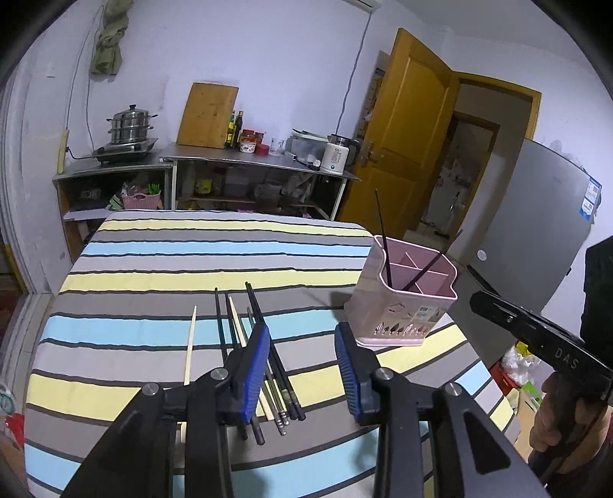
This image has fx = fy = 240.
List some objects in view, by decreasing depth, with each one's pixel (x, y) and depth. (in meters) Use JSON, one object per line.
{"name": "clear plastic container", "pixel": [305, 148], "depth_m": 1.407}
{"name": "wooden door", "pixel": [412, 111], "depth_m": 1.303}
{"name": "white electric kettle", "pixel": [340, 152], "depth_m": 1.252}
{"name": "wooden cutting board", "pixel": [207, 115], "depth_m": 1.160}
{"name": "pink plastic basket", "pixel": [141, 201], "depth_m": 0.958}
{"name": "pink utensil holder", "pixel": [378, 314], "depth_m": 0.311}
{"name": "black chopstick", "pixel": [295, 410], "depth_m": 0.230}
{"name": "wooden chopstick", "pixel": [267, 410], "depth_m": 0.224}

